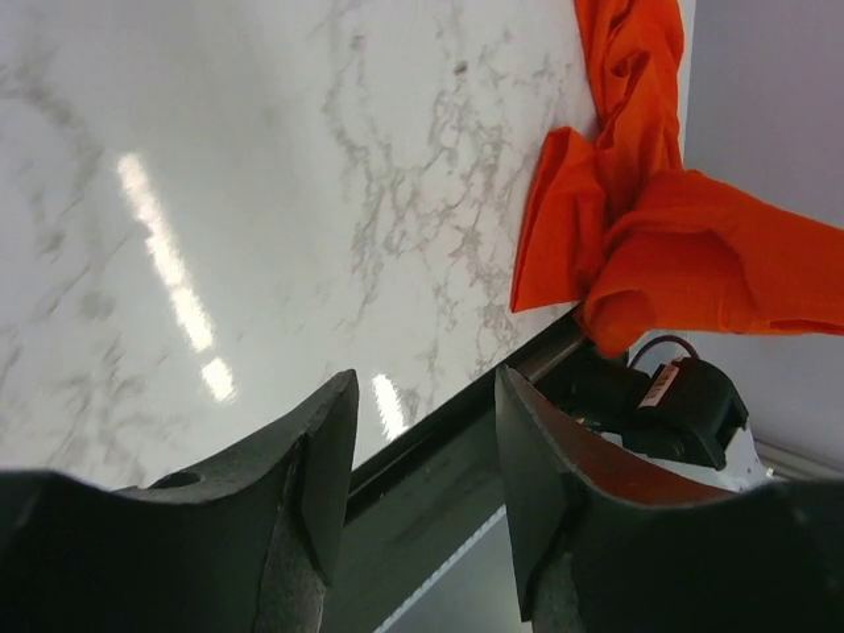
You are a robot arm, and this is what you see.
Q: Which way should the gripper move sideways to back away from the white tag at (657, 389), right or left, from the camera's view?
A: Left.
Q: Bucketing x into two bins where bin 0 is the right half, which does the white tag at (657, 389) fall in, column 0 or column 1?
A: Column 0.
